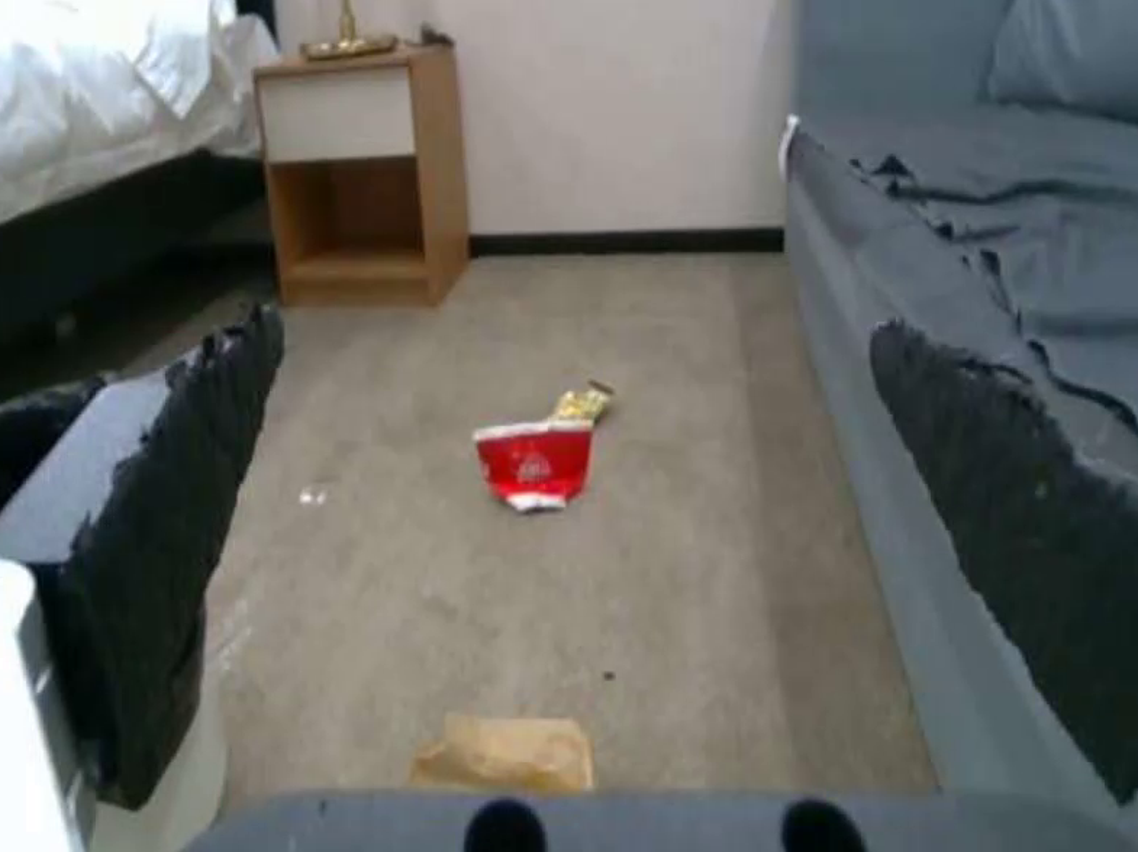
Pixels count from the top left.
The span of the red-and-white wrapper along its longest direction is 6.1 inches.
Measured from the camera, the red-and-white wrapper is 39.8 inches away.
